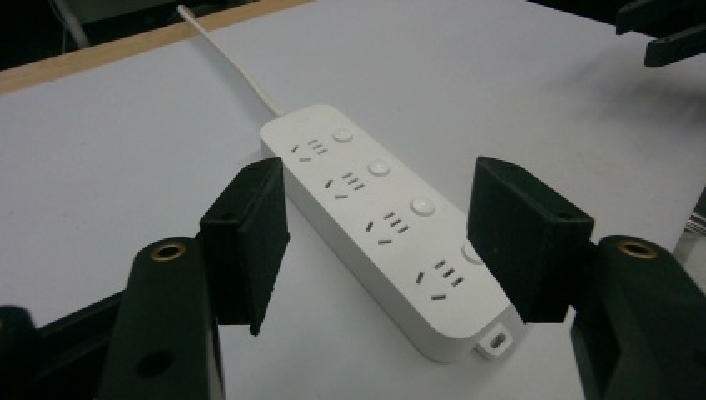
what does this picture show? a white power strip with four switches lies on a pale tabletop, seen between the open dark jaws of a gripper.
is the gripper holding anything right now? no, it's open and empty
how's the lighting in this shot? a bit dim
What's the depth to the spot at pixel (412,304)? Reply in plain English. Looking through the camera, the spot at pixel (412,304) is about 18.0 centimetres away.
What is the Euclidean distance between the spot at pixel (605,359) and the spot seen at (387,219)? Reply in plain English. In the real scene, the spot at pixel (605,359) and the spot seen at (387,219) are separated by 15.3 centimetres, point to point.
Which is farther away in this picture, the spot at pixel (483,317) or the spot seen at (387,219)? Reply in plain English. Looking at the spot at pixel (483,317) and the spot seen at (387,219), the one further back is the spot seen at (387,219).
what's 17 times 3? 51
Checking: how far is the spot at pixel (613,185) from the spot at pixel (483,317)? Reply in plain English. The estimated distance from the spot at pixel (483,317) to the spot at pixel (613,185) is 19.3 centimetres.
